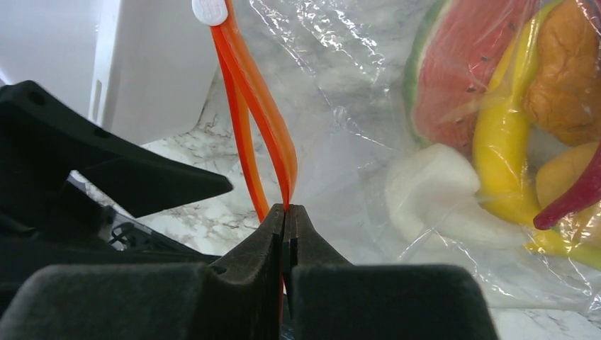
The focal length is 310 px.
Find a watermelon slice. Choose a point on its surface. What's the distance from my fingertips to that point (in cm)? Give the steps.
Where the fingertips would meet: pixel (288, 210), depth ~ 14.9 cm
Watermelon slice: pixel (468, 27), depth ~ 18.8 cm
Ahead = object depth - fingertip depth = 18.8 - 14.9 = 3.9 cm
Right of the fingertips ~ 11.0 cm
Down from the fingertips ~ -10.8 cm
Distance = sqrt(ahead**2 + right**2 + down**2) = sqrt(3.9**2 + 11.0**2 + (-10.8)**2) = 15.9 cm
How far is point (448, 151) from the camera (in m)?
0.213
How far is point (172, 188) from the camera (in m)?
0.192
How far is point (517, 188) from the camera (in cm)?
18.8
